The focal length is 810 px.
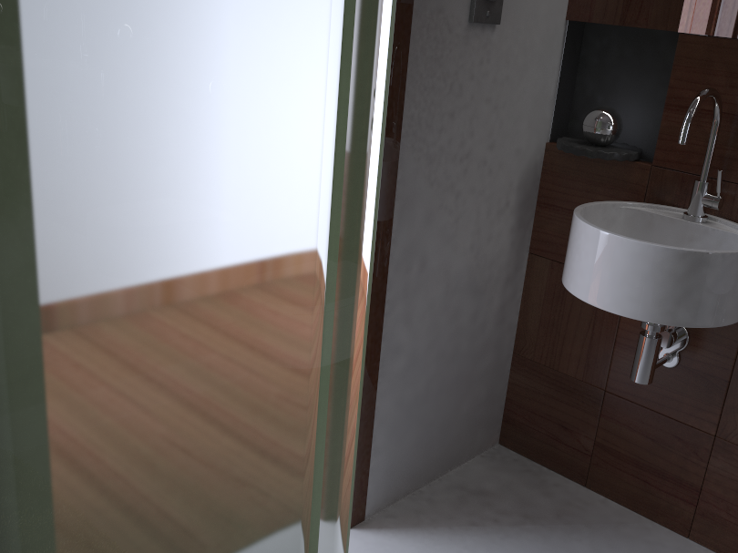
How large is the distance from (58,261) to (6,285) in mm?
31

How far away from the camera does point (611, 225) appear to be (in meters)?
1.99

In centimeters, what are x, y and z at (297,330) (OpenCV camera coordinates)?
(-5, 4, 62)

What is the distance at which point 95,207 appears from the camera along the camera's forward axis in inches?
18.6

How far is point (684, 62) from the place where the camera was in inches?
75.4

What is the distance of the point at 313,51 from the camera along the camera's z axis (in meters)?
0.56

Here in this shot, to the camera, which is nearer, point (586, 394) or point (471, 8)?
point (471, 8)

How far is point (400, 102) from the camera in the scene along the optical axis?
5.72ft

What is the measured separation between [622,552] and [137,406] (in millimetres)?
1830

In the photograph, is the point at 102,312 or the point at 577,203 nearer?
the point at 102,312

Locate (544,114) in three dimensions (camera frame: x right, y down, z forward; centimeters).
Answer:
(47, -44, 217)

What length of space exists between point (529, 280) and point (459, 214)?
1.40ft

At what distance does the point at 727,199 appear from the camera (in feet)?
6.23

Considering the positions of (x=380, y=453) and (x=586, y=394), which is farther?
(x=586, y=394)

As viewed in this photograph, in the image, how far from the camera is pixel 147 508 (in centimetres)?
56

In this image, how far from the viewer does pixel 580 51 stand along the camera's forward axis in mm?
2222

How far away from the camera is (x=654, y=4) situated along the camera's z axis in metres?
1.94

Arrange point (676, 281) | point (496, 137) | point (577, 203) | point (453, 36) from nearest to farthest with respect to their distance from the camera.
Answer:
1. point (676, 281)
2. point (453, 36)
3. point (496, 137)
4. point (577, 203)

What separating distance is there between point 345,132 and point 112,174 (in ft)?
0.62

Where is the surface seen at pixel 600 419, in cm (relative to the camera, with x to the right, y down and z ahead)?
(66, 40, 225)

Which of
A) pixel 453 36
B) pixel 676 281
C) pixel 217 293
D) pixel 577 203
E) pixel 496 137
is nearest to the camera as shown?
pixel 217 293

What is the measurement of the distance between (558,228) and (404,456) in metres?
0.76

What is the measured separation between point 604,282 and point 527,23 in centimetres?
71
